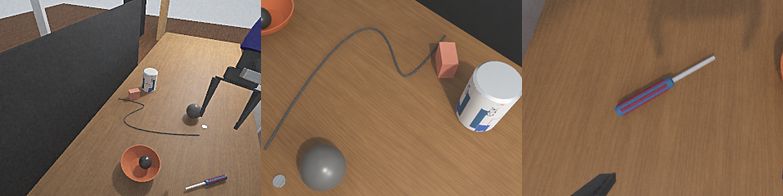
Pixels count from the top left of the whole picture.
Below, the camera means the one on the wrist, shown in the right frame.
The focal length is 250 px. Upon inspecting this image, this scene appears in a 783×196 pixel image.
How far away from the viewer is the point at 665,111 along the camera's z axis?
32.7 centimetres

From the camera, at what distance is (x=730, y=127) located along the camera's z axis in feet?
1.051

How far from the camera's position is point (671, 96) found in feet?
1.090

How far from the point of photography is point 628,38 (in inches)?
13.91
